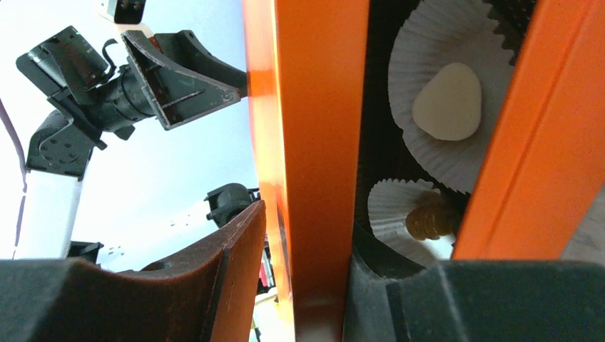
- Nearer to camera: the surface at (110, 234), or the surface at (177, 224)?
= surface at (177, 224)
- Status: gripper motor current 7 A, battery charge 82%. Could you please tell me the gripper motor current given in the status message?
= The gripper motor current is 7 A.
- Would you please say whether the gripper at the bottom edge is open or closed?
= The gripper is open, with a gap between its two dark fingers.
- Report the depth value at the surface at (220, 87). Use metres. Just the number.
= 0.315
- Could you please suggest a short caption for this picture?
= Gripper at an orange box of sweets
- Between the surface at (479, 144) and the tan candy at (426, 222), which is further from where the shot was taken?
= tan candy at (426, 222)
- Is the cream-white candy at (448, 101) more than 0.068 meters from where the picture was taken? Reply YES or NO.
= YES.
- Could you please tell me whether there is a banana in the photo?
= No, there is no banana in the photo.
